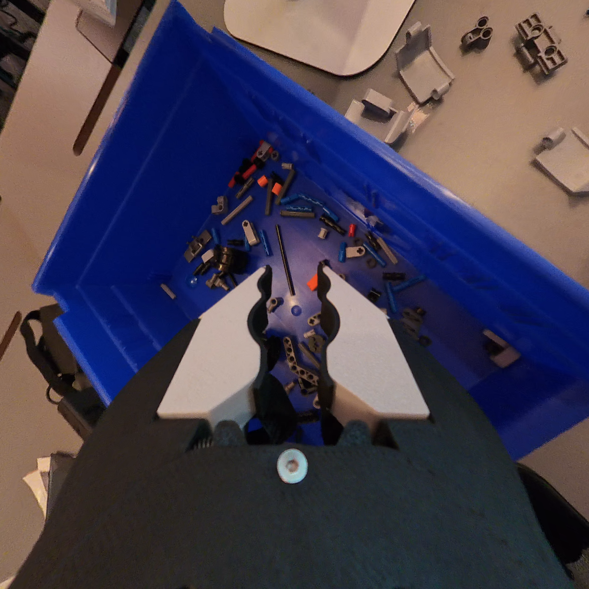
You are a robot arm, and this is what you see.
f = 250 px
Find out if the blue bin at pixel (153, 198) is farther than 5 inches from the camera
yes

Find out if the thin black rod at pixel (285, 259) is farther than 10 inches from the camera
no

Find out if the grey table at pixel (478, 104) is farther than 5.3 inches from the camera
yes

Find out if the surface at (375, 32) is farther than 4.6 inches from the camera
yes

Find out if the surface at (85, 227) is farther than 4 inches from the camera
yes

